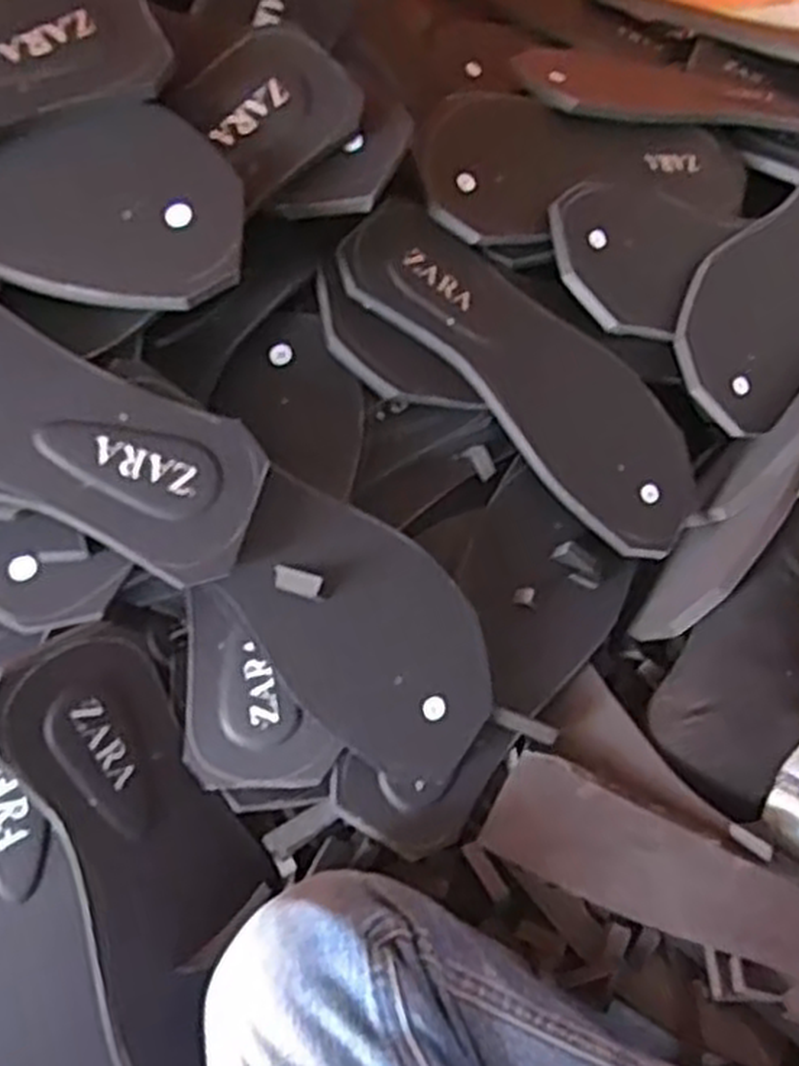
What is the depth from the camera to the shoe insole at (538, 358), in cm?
53.4
